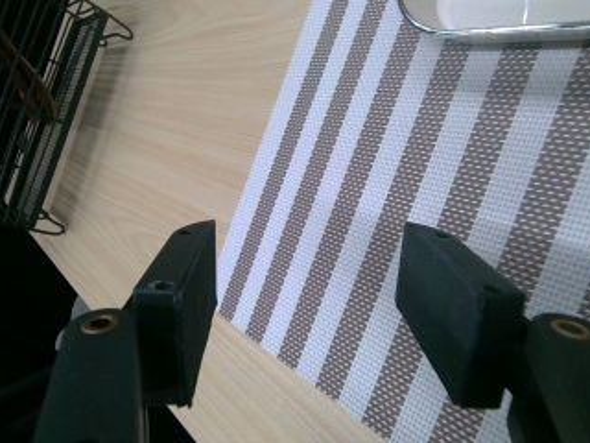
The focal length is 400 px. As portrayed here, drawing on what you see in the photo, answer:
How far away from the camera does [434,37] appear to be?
16.1 centimetres

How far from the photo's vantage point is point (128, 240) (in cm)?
28.3

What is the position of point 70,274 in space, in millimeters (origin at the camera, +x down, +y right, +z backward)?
(46, -195, -335)

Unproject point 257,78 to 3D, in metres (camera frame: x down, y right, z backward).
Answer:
(-0.082, -0.022, -0.228)

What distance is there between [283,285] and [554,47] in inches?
5.16

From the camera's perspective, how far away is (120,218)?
0.297m

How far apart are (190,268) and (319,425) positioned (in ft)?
0.349

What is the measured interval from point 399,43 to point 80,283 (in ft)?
0.962

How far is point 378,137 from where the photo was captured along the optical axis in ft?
0.548

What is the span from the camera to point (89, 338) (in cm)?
6.1

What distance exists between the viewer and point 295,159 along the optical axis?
0.194m

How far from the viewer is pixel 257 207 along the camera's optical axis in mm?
204

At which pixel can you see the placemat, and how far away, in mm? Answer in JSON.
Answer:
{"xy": [450, 157], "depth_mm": 146}

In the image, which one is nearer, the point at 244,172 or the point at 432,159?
the point at 432,159

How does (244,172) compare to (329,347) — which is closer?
(329,347)

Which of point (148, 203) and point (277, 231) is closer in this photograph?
point (277, 231)

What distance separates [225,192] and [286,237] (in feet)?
0.181

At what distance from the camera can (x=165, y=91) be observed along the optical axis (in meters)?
0.298
